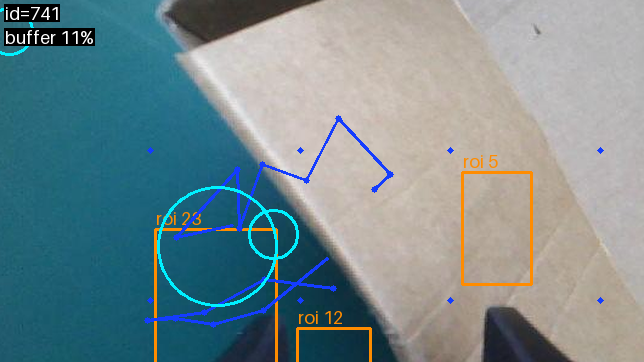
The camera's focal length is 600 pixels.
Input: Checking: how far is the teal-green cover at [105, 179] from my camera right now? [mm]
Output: 239 mm.
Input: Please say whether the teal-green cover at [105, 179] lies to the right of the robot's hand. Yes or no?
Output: No.
